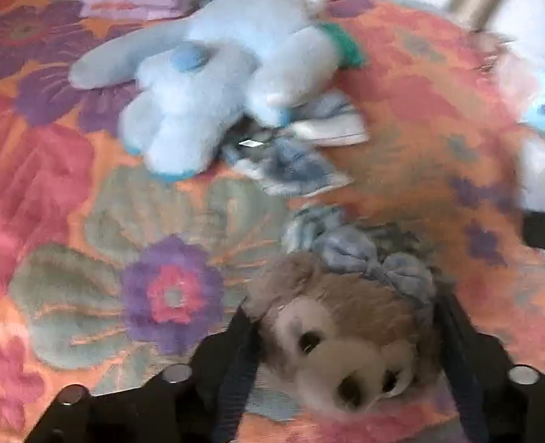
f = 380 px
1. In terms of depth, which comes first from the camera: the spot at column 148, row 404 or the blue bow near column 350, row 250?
spot at column 148, row 404
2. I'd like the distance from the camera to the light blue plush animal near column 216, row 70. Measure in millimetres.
157
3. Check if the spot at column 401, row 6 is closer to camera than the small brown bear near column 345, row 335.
No
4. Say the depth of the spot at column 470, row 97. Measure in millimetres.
294
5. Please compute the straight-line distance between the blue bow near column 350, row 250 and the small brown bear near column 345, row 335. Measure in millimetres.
25
